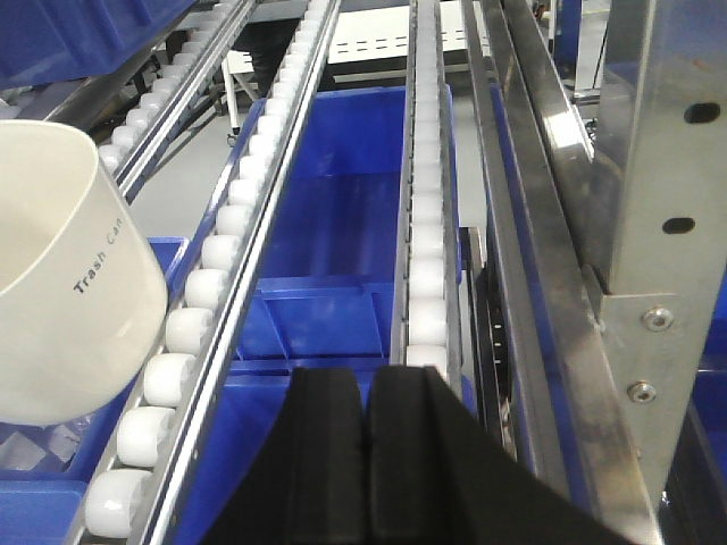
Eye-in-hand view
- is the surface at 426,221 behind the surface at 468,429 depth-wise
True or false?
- true
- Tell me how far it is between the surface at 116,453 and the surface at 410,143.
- 12.7 inches
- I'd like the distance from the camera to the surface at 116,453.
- 11.4 inches
